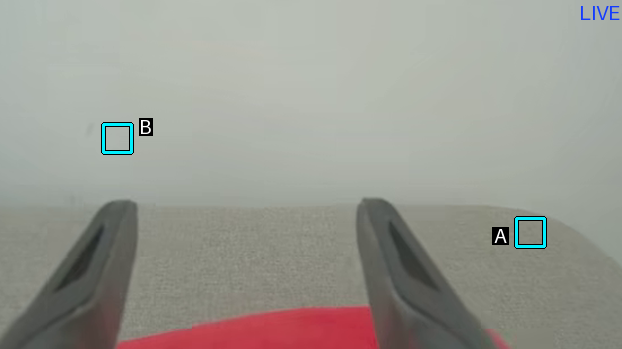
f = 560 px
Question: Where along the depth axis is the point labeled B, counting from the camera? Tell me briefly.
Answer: Roughly 54.3 centimeters.

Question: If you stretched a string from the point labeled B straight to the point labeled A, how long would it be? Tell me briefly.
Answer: I'd say 38.7 centimeters.

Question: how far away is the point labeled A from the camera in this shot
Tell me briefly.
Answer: The point labeled A sits about 47.0 centimeters away.

